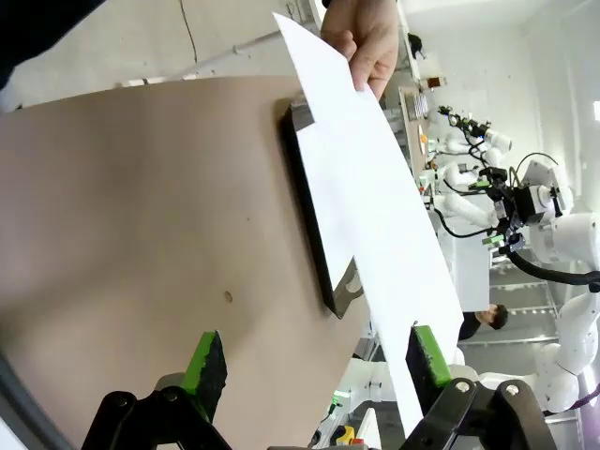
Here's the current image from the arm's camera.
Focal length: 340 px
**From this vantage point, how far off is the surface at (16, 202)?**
about 17.1 centimetres

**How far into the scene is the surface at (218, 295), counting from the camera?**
about 36.3 centimetres

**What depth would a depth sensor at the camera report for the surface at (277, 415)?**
about 45.0 centimetres

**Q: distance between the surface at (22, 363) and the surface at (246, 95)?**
about 40.4 centimetres

